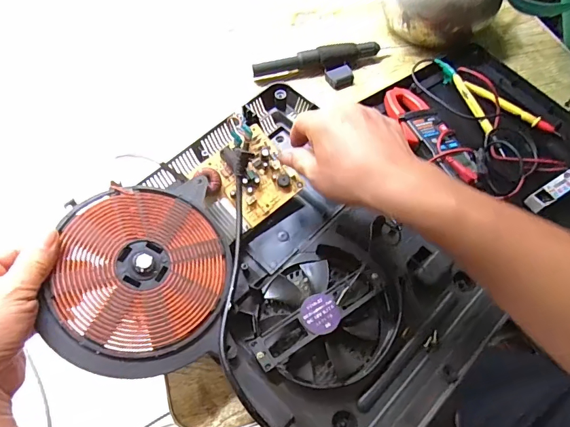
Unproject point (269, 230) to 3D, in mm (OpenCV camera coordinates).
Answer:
(-18, 19, 466)

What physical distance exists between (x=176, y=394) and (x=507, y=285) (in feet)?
0.969

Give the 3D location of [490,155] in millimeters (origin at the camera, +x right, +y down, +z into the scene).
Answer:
(257, -72, 527)

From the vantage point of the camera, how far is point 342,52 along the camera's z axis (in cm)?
59.1

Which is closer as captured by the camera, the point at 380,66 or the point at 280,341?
the point at 280,341

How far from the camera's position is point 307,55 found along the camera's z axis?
582 mm

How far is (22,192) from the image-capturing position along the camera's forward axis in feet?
3.374

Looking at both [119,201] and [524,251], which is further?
[119,201]

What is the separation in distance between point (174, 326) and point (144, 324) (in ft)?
0.081

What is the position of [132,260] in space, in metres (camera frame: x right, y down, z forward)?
(-0.130, 0.040, 0.351)

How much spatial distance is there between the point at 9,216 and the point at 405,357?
995 millimetres

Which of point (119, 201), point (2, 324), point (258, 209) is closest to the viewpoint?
point (2, 324)

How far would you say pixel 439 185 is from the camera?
30.8 cm

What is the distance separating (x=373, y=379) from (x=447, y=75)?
0.425m

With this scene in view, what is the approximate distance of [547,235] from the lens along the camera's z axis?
28.3 cm

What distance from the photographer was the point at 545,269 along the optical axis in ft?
0.908

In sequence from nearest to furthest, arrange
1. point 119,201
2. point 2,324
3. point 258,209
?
point 2,324 → point 119,201 → point 258,209

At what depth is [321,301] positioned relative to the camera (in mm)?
391

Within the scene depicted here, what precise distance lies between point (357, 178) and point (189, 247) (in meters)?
0.163

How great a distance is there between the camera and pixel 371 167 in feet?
1.052

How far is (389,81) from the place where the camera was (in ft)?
1.884

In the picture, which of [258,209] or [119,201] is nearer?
[119,201]

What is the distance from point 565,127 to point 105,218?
572 millimetres
